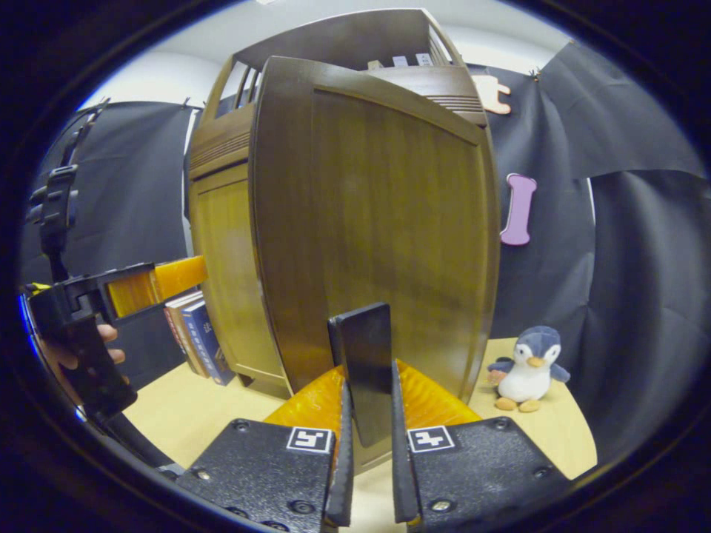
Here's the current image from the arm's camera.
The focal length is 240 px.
The range from the camera to the spot at pixel (503, 310) is 80 cm.
In this photo, of the spot at pixel (269, 427) and the pale wood floor at (205, 415), the more distant one is the pale wood floor at (205, 415).
Of the toy penguin at (527, 367) and the spot at pixel (332, 172), the more remote from the camera is the toy penguin at (527, 367).
The camera sees the spot at pixel (232, 149) at a depth of 34 cm.
Comparing the spot at pixel (244, 241) and the spot at pixel (535, 312), the smaller distance from the camera belongs to the spot at pixel (244, 241).
